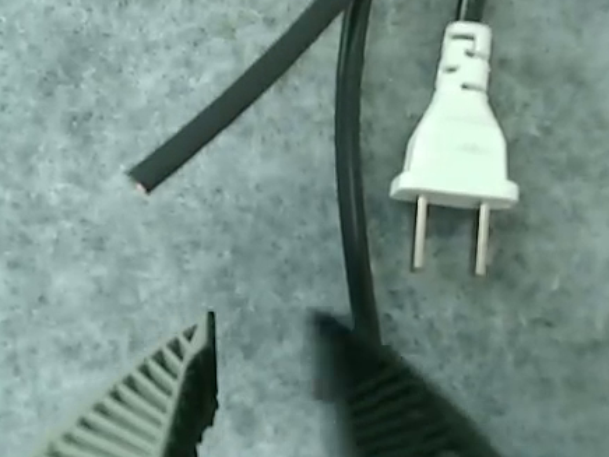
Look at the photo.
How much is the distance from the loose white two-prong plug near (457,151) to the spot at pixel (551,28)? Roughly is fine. 4 cm
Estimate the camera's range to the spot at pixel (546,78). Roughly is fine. 15 cm
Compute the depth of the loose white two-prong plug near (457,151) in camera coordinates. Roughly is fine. 13 cm
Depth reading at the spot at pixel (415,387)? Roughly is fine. 10 cm
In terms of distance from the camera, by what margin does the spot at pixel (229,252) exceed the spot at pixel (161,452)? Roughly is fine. 6 cm
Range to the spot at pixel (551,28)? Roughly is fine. 14 cm
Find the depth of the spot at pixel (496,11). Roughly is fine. 14 cm
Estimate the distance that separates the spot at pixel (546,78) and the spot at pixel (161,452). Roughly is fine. 11 cm
